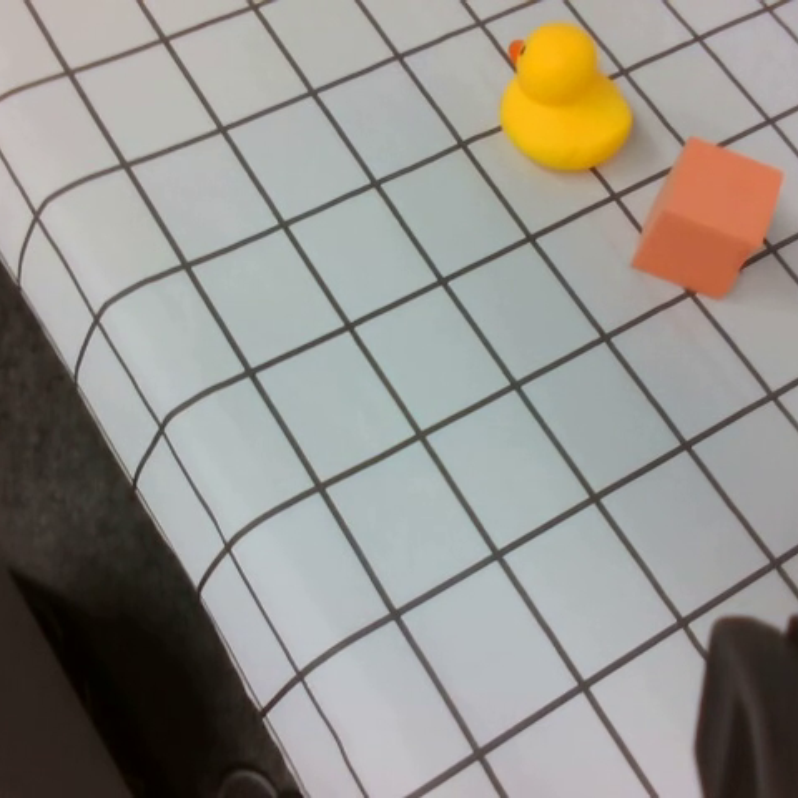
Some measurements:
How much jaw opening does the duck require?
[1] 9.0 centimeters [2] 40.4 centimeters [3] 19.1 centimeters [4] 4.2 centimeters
[4] 4.2 centimeters
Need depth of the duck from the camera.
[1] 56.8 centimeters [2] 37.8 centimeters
[2] 37.8 centimeters
